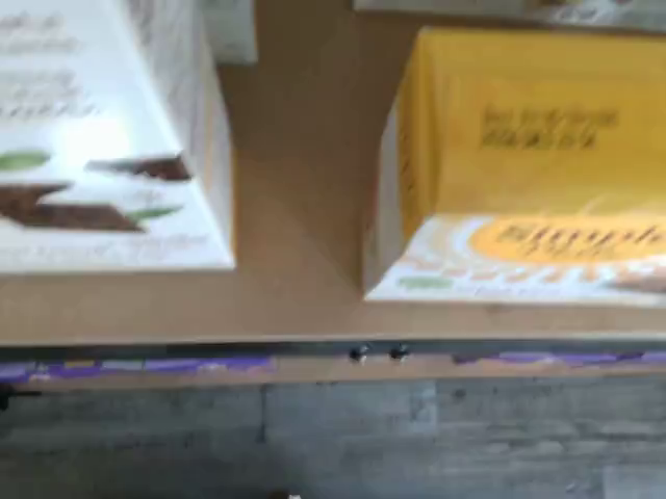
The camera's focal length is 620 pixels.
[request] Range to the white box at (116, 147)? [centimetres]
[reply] 13.2 cm
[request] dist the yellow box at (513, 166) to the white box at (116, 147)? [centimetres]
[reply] 8.5 cm
